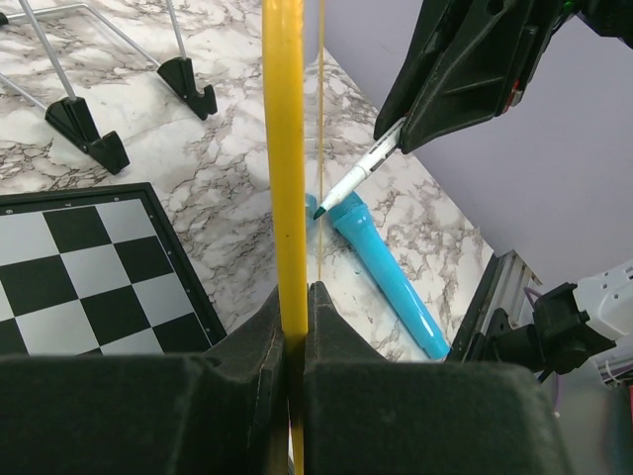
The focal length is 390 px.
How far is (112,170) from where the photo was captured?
0.341m

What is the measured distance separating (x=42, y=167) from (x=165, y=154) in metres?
0.112

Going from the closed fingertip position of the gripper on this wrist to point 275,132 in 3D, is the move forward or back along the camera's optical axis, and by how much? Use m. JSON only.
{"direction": "back", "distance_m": 0.085}

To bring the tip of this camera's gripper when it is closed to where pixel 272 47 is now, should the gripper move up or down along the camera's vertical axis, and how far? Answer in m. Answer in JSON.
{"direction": "up", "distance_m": 0.048}

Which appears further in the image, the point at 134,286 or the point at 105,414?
the point at 134,286

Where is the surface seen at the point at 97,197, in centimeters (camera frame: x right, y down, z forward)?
(-17.5, -3.5, 30.3)

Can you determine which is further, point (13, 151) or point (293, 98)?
point (13, 151)

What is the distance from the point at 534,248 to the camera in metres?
0.770

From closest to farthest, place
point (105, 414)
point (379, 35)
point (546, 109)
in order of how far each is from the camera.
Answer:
point (105, 414) < point (546, 109) < point (379, 35)

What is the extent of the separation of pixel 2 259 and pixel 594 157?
803mm

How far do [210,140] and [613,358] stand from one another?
2.781ft

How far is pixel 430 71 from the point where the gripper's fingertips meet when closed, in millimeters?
134

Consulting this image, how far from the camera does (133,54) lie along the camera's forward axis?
0.439m

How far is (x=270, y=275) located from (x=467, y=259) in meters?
0.414

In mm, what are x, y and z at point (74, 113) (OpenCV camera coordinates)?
(-199, -105, 312)

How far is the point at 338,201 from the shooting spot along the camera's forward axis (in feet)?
0.619

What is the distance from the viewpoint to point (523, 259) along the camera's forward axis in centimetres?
79.3

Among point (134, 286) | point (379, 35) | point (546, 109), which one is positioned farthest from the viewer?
point (379, 35)

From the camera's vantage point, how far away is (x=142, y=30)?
473 millimetres

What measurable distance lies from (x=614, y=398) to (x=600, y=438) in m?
0.156

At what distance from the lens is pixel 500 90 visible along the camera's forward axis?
8.96 inches

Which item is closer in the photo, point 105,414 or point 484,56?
point 105,414

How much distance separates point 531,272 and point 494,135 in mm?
299

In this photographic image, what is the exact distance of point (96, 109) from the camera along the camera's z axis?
0.370m

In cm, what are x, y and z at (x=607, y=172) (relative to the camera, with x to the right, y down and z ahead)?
(49.2, -11.9, 65.3)

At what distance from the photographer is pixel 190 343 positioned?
28.7 centimetres

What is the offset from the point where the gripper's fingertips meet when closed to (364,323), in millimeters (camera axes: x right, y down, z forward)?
(58, 73, 291)
